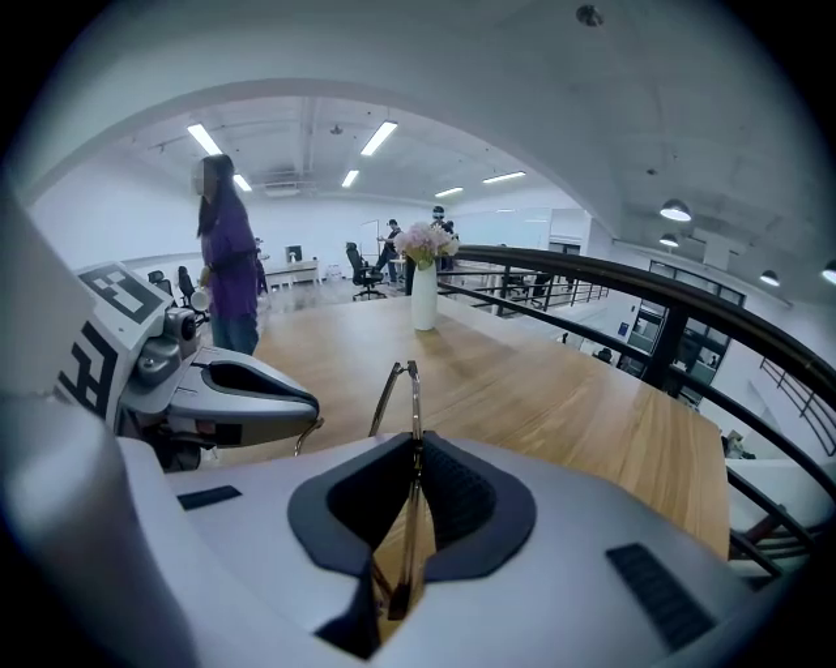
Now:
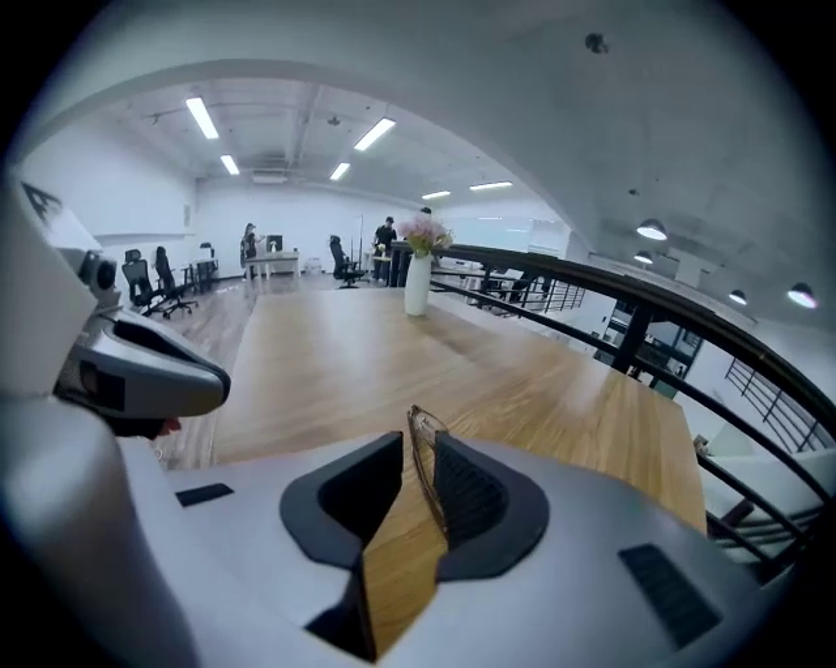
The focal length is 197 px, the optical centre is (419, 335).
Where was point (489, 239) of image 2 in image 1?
[506, 233]
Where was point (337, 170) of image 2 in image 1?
[347, 177]
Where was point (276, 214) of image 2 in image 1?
[293, 225]
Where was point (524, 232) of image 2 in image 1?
[543, 222]
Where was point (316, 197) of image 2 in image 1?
[331, 205]
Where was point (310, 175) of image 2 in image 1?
[321, 185]
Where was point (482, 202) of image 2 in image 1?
[497, 195]
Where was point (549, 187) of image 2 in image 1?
[564, 173]
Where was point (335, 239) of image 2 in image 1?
[351, 245]
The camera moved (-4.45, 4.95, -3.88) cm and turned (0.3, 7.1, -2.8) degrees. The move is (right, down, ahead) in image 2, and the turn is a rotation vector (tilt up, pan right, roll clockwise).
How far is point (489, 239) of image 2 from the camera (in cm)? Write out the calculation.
Same point in image 1: (506, 233)
Lens distortion: too large to triangulate
Estimated depth ≈ 453.5 cm
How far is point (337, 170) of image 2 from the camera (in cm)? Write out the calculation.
Same point in image 1: (347, 177)
Lens distortion: too large to triangulate
Estimated depth ≈ 374.9 cm
